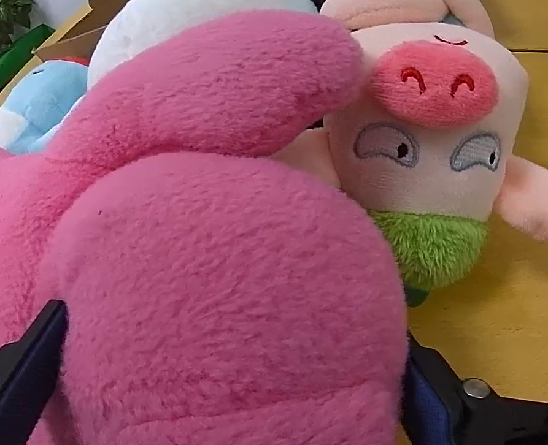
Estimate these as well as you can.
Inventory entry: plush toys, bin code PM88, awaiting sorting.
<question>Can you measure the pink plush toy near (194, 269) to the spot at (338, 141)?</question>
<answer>7.8 centimetres</answer>
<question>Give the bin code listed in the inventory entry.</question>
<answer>PM88</answer>
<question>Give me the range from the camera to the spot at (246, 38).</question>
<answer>9.8 centimetres</answer>
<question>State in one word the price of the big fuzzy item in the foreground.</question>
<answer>Unknown</answer>
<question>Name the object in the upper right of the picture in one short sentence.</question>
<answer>It is an upside-down plush toy with a pig-like snout.</answer>
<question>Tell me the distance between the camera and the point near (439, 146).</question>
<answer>11.7 centimetres</answer>
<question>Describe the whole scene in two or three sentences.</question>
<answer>Several soft toys are gathered together, with a large fuzzy pink one filling much of the foreground between dark gripper fingers. Beside it, a pale pink plush with a snout lies upside down on a yellowish surface. White and blue plush shapes can be seen behind them.</answer>
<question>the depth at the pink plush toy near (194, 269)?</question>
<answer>8.3 centimetres</answer>
